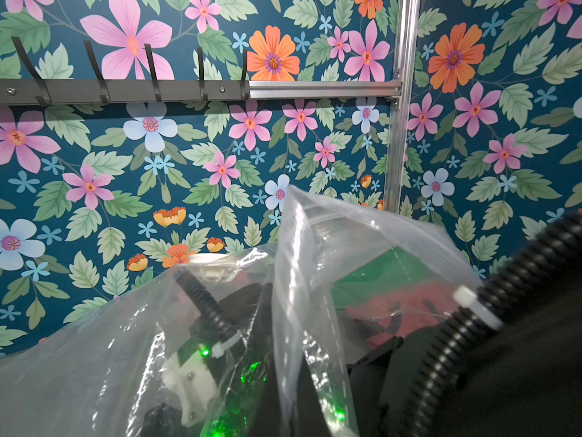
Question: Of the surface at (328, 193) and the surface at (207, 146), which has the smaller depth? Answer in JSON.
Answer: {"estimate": "surface at (207, 146)"}

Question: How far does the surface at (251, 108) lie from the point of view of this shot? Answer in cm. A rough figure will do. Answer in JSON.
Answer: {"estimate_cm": 51}

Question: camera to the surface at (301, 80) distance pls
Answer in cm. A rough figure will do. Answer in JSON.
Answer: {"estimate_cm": 52}

